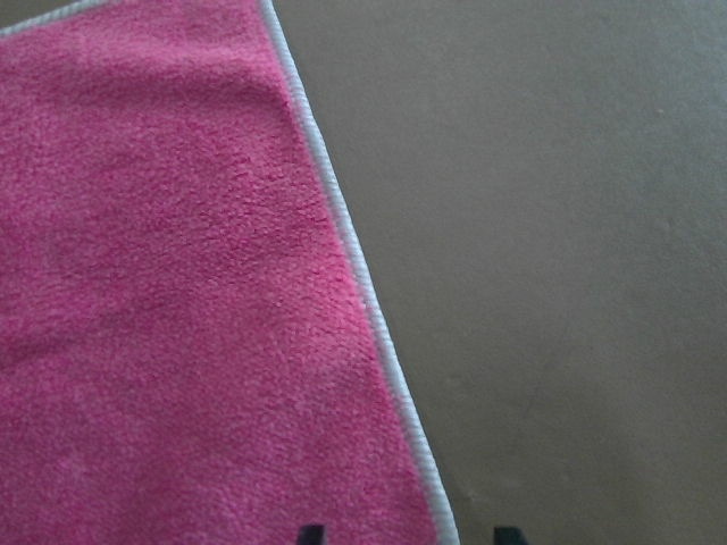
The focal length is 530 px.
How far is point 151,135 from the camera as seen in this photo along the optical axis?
7.76 inches

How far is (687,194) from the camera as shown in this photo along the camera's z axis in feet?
0.594

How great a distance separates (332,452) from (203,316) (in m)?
0.063

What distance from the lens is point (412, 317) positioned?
178mm

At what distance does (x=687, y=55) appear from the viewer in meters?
0.192

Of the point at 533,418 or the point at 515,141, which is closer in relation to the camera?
the point at 533,418

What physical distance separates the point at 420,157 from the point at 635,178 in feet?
0.247

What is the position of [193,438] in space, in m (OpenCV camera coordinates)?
(-0.056, 0.055, 0.171)

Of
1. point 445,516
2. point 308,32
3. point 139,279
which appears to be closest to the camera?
point 445,516

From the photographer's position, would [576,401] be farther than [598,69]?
No

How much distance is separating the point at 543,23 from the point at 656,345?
0.410 feet

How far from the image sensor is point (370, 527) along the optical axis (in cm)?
16.3

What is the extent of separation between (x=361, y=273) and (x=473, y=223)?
0.141ft

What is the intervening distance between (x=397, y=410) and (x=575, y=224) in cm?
8.8

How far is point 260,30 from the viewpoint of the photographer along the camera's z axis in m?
0.205

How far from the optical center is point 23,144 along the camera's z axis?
0.655 ft

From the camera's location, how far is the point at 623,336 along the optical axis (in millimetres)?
172

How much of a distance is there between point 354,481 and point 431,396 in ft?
0.118

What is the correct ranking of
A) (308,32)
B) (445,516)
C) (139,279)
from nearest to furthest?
(445,516) → (139,279) → (308,32)

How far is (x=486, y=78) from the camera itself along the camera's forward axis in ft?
0.644

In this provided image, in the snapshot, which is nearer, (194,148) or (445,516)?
(445,516)

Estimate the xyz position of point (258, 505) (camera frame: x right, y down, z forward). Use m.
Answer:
(-0.033, 0.074, 0.165)

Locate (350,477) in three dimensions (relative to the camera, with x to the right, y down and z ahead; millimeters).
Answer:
(-5, 65, 166)
